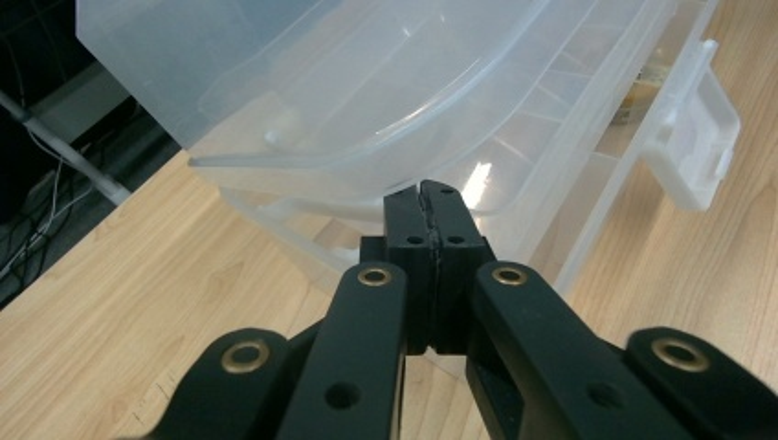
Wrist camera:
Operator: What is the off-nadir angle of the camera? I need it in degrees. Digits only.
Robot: 39
